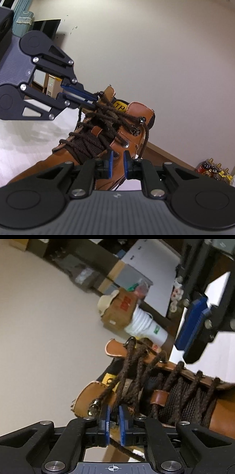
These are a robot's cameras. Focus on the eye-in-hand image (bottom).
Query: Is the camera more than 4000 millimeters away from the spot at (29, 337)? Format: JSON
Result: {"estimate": false}
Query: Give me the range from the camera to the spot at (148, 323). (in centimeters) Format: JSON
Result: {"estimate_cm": 214.6}
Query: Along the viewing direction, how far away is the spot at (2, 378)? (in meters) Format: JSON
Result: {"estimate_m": 1.464}
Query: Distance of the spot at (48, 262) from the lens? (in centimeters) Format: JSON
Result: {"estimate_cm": 216.0}
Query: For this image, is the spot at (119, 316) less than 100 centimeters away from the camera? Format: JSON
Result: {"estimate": false}
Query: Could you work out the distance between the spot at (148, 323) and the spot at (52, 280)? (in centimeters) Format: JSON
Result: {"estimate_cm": 120.5}
